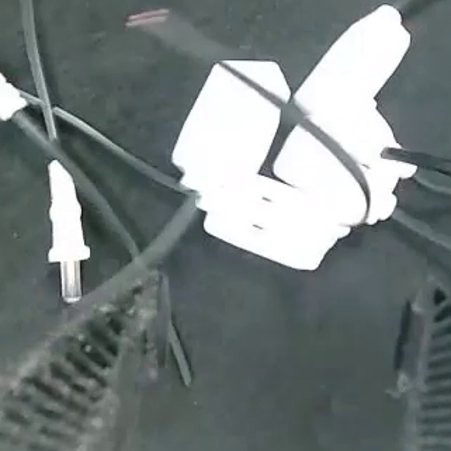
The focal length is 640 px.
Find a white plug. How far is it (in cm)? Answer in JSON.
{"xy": [70, 249], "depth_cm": 24.4}
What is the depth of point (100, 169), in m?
0.26
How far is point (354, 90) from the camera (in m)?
0.27
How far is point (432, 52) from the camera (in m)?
0.30
